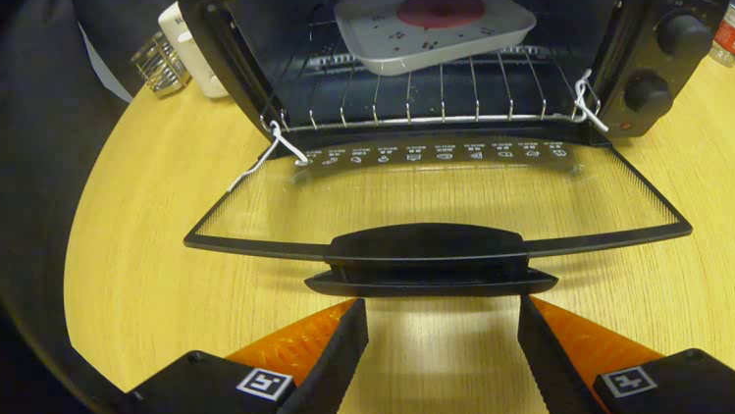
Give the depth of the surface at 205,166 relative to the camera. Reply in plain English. Estimated at 329 mm.
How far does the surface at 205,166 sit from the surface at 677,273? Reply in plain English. Just about 459 mm.
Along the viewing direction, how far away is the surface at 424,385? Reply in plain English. 163 mm, roughly.
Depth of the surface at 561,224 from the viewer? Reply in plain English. Its depth is about 190 mm.
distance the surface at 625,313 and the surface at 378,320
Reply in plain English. About 163 mm, straight-line.
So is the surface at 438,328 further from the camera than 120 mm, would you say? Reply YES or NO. YES
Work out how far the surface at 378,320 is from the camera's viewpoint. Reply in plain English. Estimated at 196 mm.
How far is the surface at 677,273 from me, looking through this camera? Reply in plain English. 135 mm, roughly.
